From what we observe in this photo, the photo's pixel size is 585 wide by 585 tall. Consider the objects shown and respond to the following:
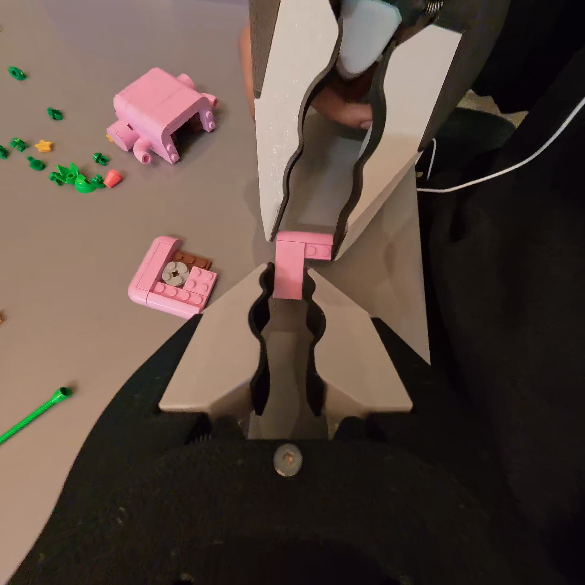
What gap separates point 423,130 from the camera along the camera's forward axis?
10.8 centimetres

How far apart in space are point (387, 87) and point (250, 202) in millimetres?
107

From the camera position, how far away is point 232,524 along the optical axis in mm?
42

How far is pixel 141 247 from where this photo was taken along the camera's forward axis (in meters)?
0.164

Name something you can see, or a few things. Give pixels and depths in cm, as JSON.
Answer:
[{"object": "pink corner plate assembly", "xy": [172, 276], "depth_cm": 15.3}, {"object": "green rod", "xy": [31, 415], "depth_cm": 12.8}, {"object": "grey table", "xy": [79, 253], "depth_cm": 15.9}]

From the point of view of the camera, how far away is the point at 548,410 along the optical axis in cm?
12.1

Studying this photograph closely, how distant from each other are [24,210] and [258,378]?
20.9 cm

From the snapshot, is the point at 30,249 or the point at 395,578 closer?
the point at 395,578

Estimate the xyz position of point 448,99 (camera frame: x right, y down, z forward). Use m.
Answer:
(0.066, -0.081, 0.103)

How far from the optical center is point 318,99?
0.153 metres

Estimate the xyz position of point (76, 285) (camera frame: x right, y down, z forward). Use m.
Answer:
(-0.135, -0.005, 0.153)

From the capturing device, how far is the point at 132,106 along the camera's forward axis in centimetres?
16.2

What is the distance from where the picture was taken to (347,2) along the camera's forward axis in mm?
104

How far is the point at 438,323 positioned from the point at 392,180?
0.100 meters

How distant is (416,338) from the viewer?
161 mm

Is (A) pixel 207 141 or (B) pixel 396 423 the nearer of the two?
(B) pixel 396 423

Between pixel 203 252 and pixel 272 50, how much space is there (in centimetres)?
11.1

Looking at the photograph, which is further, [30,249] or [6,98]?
[6,98]
